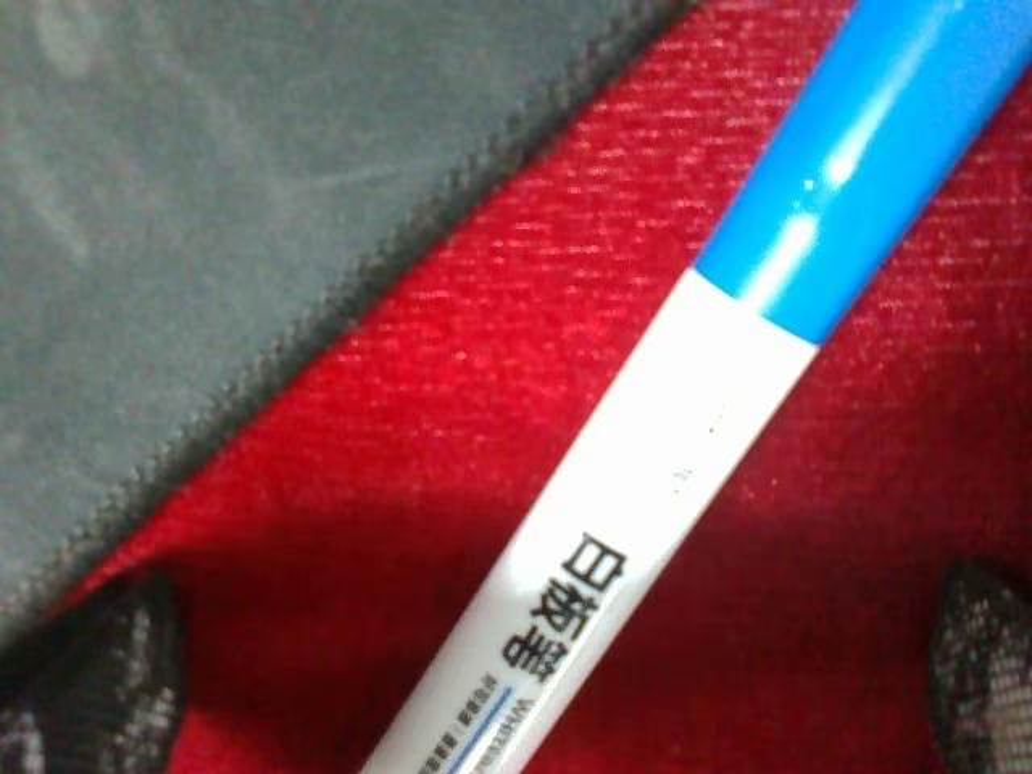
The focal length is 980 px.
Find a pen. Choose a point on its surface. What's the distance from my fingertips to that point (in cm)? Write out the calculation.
Where the fingertips would meet: pixel (539, 632), depth ≈ 12.0 cm
Pen: pixel (915, 73), depth ≈ 8.6 cm
Ahead = object depth − fingertip depth = 8.6 − 12.0 = -3.4 cm
Right of the fingertips ≈ 3.2 cm
Down from the fingertips ≈ -5.7 cm
Distance = √(ahead² + right² + down²) = √((-3.4)² + 3.2² + (-5.7)²) = 7.4 cm
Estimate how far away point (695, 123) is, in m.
0.101
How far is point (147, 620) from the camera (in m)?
0.117
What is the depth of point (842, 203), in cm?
9.0
